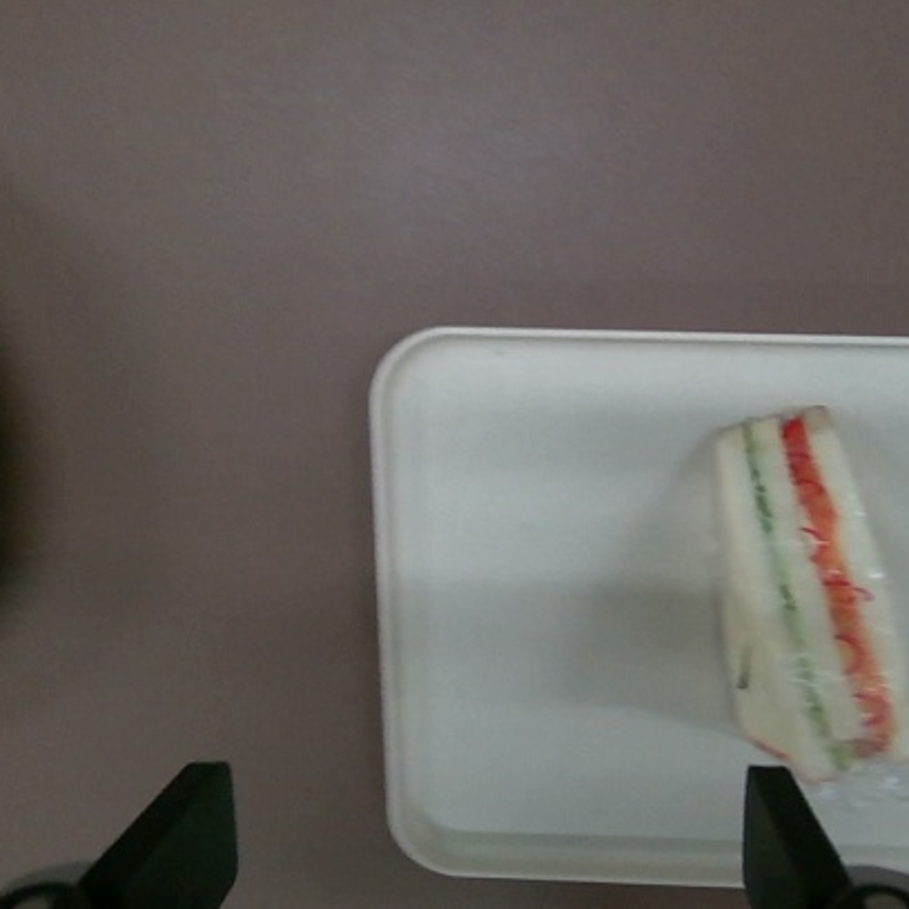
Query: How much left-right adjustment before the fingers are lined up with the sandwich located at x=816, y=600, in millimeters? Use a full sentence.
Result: The side-to-side move that centers the gripper on the sandwich located at x=816, y=600 is 107 millimeters right.
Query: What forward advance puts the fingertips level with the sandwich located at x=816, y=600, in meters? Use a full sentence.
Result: The remaining forward travel before the fingers are even with the sandwich located at x=816, y=600 is 0.155 meters.
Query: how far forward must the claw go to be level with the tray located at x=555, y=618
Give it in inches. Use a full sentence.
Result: The approach-axis offset between the TCP and the tray located at x=555, y=618 is 9.0 inches.
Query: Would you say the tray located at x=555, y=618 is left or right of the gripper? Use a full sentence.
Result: With respect to the fingers, the tray located at x=555, y=618 is located on the right.
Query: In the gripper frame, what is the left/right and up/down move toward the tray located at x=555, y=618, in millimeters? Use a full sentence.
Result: The in-plane displacement from the gripper axis to the tray located at x=555, y=618 amounts to 11 millimeters right and 41 millimeters down.
